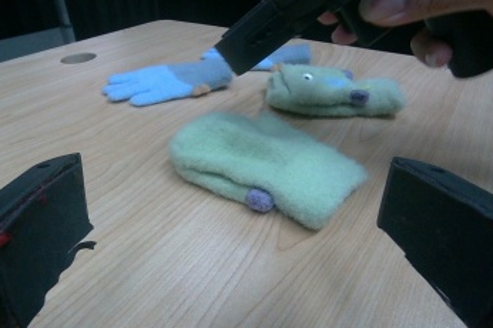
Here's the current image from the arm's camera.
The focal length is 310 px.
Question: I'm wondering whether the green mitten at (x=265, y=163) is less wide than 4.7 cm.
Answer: No.

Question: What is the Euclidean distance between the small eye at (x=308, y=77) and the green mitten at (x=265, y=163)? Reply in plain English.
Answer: distance from the small eye at (x=308, y=77) to the green mitten at (x=265, y=163) is roughly 13.8 cm

